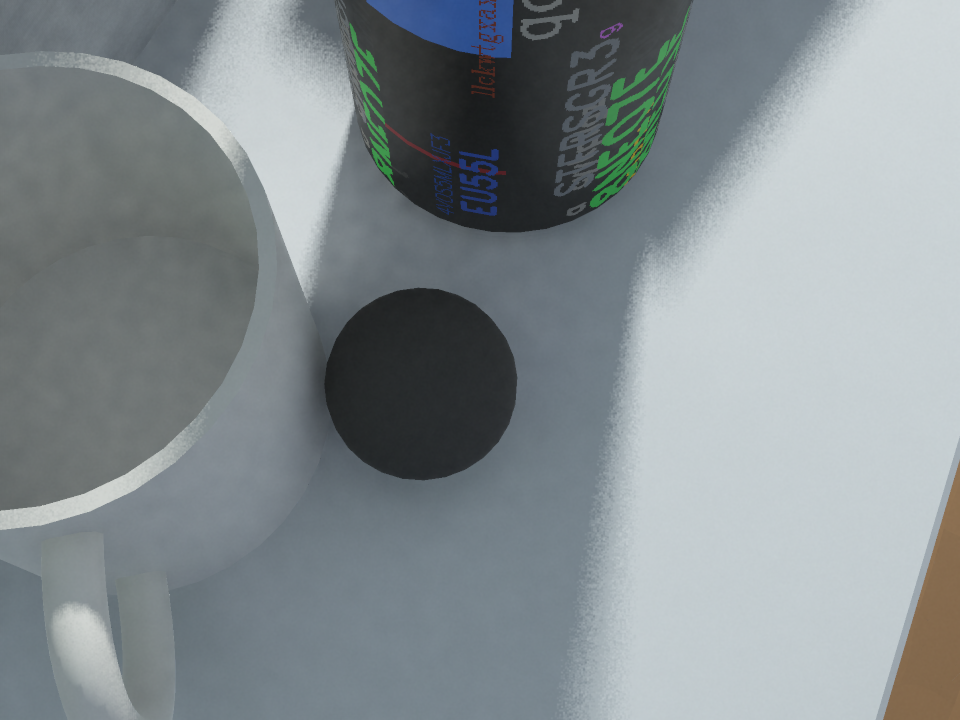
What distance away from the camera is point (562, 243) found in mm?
283

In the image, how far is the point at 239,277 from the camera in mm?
275

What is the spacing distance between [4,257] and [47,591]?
0.099 metres

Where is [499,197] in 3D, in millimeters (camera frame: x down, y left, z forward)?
(-35, -4, 260)

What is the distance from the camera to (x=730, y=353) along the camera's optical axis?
27.4 cm

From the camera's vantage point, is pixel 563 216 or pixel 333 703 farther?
pixel 563 216

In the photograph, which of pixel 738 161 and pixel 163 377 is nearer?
pixel 163 377

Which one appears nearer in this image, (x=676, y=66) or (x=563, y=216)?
(x=563, y=216)

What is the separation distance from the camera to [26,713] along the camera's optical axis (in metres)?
0.249

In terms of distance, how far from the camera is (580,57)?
0.211 metres

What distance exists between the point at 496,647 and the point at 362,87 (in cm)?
12.0

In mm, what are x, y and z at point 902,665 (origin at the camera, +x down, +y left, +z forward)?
(275, -381, 1088)

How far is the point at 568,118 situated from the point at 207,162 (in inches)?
2.71

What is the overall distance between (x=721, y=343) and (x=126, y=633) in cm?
14.2

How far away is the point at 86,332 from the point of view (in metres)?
0.271

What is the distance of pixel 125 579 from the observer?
0.235m

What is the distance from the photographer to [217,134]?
0.678 ft
